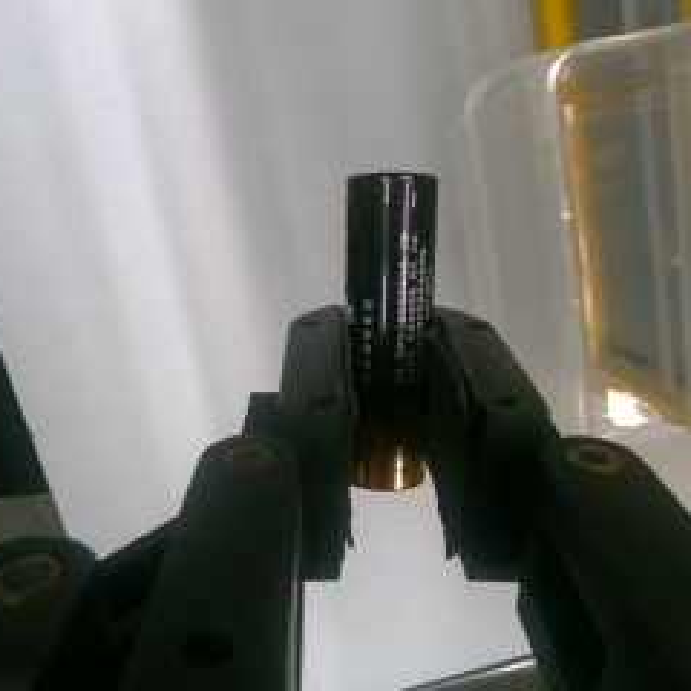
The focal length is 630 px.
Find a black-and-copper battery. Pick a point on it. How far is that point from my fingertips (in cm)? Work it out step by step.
Where the fingertips would meet: pixel (385, 381), depth ≈ 11.2 cm
Black-and-copper battery: pixel (390, 217), depth ≈ 9.9 cm
Ahead = object depth − fingertip depth = 9.9 − 11.2 = -1.3 cm
Right of the fingertips ≈ 0.0 cm
Down from the fingertips ≈ -2.7 cm
Total distance = √(ahead² + right² + down²) = √((-1.3)² + 0.0² + (-2.7)²) = 3.0 cm
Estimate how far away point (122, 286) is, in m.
0.300
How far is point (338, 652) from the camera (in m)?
0.360
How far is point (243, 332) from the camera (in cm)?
31.2
